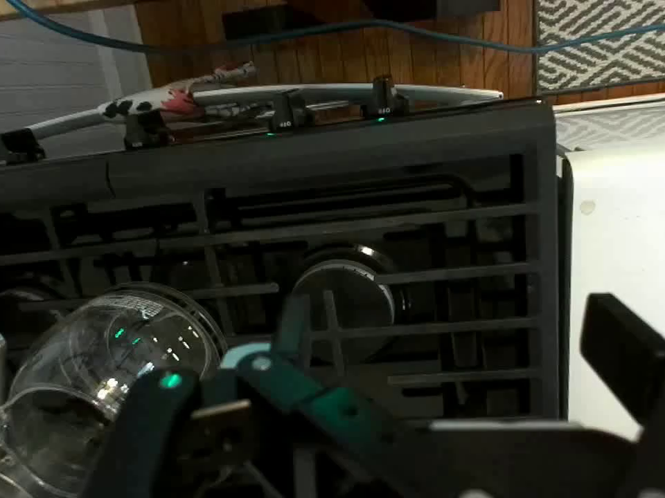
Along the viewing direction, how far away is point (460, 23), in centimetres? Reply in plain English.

In this image, the depth of point (460, 23) is roughly 119.2 centimetres.

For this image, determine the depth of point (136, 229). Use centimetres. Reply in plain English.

The depth of point (136, 229) is 46.9 centimetres.

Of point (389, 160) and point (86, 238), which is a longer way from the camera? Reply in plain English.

Seen from the camera, of point (389, 160) and point (86, 238) the further one is point (86, 238).

